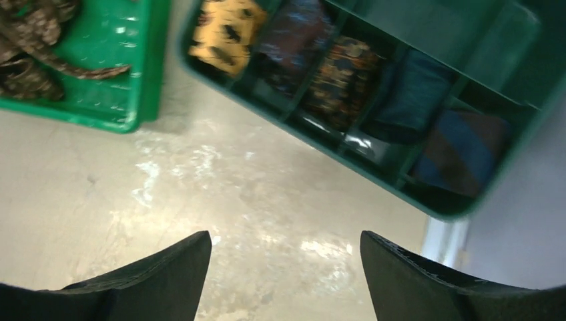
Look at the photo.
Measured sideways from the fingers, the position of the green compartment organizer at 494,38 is 8.6in right.
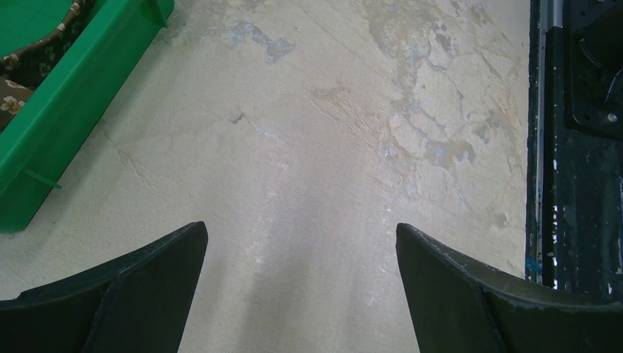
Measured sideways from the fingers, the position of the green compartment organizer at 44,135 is 5.6in left.
